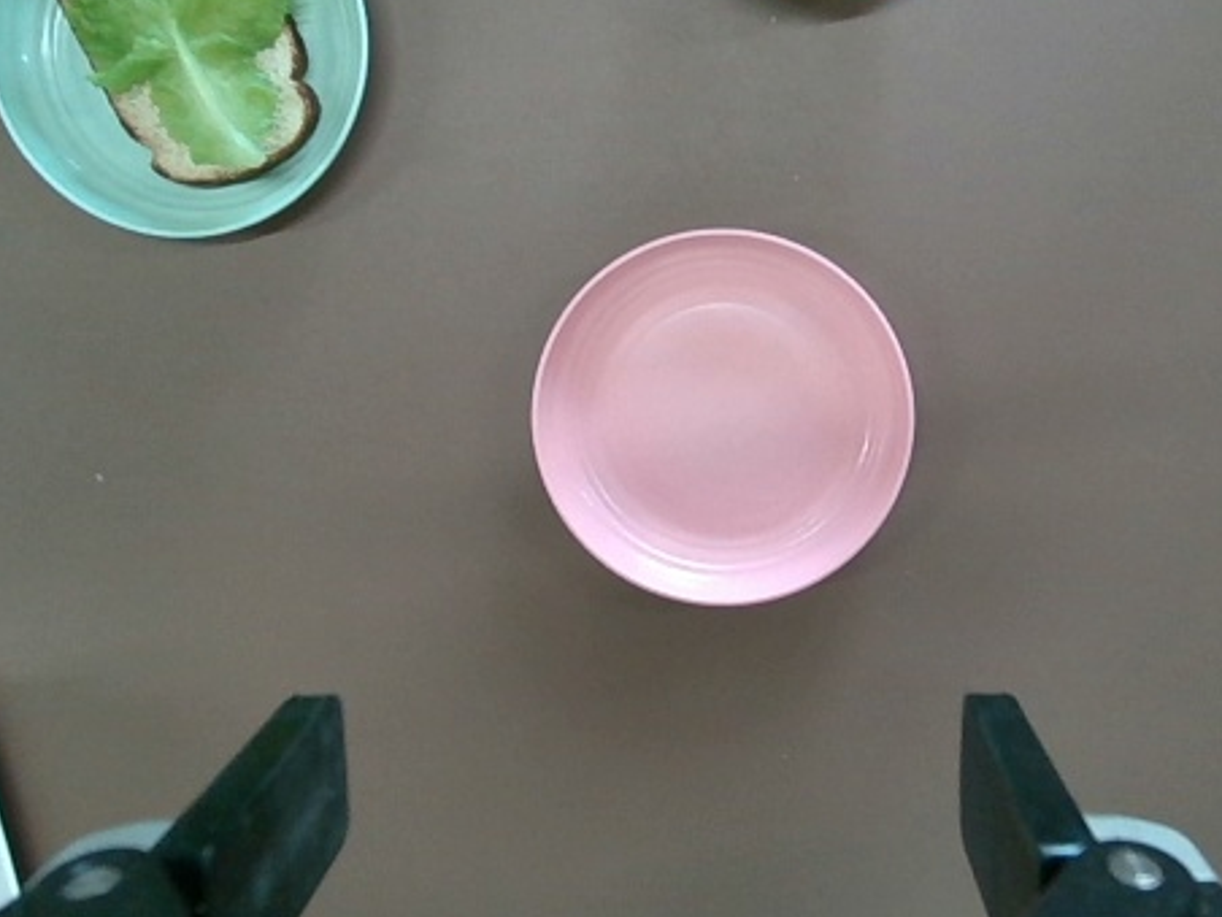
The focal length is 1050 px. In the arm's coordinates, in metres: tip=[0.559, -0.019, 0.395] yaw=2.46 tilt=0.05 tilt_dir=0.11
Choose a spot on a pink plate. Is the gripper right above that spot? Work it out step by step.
Pink plate: pixel (723, 390)
Spot straight below the gripper: (728, 347)
Error right in the picture ~ -0.003 m
Error up in the picture ~ -0.023 m
Picture right, in the arm's axes = (cos(yaw), sin(yaw)) = (cos(2.46), sin(2.46)) = (-0.777, 0.630)
Picture up, in the arm's axes = (-sin(yaw), cos(yaw)) = (-0.630, -0.777)
Move = error right * picture right + error up * picture up = -0.003 * (-0.777, 0.630) + (-0.023) * (-0.630, -0.777) = (0.017, 0.016) m
Goal = tip + move = (0.559, -0.019) + (0.017, 0.016) = (0.576, -0.003) m
Distance to move = sqrt(0.017**2 + 0.016**2) = 0.023 m
Lined up (within 0.02 m)? 0.023 >= 0.02, so no
